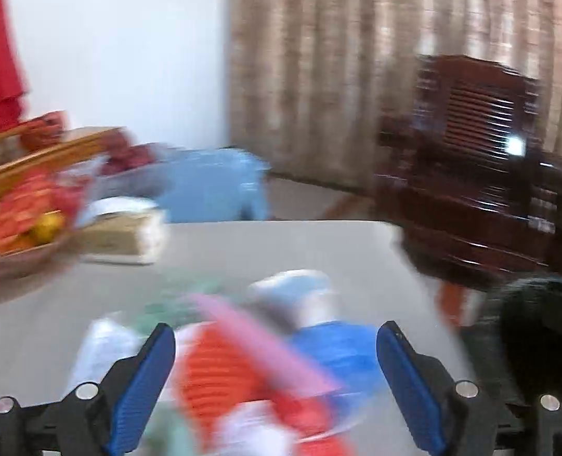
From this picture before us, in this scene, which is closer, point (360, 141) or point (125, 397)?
point (125, 397)

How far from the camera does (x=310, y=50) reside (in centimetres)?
191.5

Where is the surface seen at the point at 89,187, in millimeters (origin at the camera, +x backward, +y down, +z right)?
(-440, -68, -305)

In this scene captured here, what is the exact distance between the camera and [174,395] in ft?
0.666

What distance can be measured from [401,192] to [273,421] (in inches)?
45.67

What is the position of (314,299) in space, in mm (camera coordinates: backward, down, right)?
(-299, 69, 32)

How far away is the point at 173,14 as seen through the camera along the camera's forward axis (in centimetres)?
176.9

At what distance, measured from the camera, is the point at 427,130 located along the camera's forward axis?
5.038ft

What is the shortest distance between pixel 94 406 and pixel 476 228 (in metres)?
1.273

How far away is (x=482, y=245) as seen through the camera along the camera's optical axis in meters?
1.052

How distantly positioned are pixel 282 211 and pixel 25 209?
4.983 feet

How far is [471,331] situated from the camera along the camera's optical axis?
27.4 centimetres

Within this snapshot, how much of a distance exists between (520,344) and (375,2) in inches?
78.10

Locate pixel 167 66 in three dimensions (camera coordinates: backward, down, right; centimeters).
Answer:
(-189.7, -112.3, -77.3)

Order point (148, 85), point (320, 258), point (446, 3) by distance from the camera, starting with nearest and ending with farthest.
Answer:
point (320, 258), point (446, 3), point (148, 85)

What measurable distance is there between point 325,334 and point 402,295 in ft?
0.524

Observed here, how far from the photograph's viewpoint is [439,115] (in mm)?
1502

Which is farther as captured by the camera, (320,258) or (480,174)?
(480,174)

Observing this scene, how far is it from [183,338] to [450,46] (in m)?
2.003

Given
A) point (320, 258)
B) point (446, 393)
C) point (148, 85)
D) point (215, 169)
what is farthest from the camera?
point (148, 85)

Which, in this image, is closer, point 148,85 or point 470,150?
point 470,150

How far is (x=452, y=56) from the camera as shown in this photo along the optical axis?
1404 millimetres

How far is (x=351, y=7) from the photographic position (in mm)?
1647
